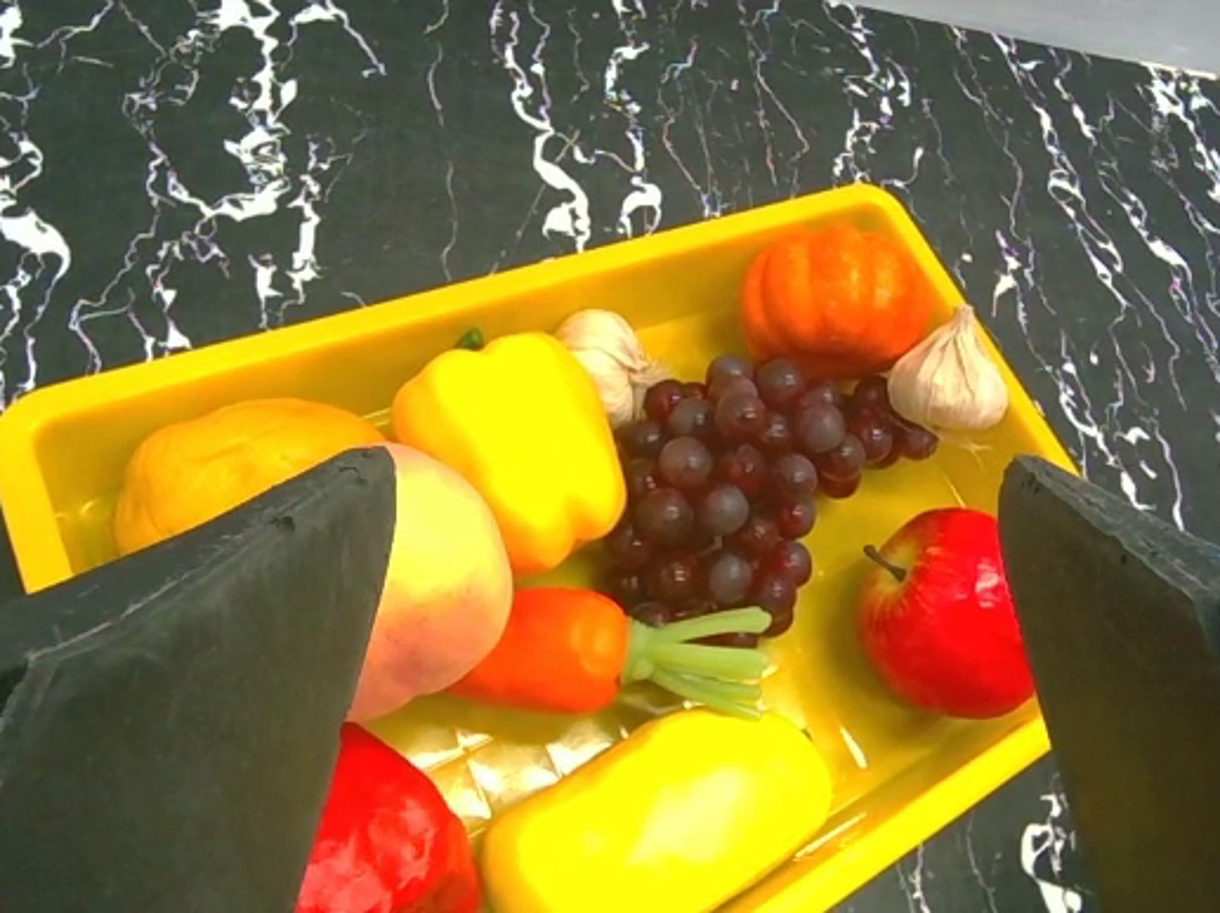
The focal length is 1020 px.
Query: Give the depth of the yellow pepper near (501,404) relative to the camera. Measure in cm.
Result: 35.1 cm, roughly.
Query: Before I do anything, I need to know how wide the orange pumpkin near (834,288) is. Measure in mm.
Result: Roughly 82 mm.
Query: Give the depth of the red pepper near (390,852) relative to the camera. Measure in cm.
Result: The red pepper near (390,852) sits about 27.3 cm away.
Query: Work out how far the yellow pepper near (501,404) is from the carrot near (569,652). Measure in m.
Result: roughly 0.086 m
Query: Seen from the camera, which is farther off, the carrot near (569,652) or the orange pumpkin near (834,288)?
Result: That's the orange pumpkin.
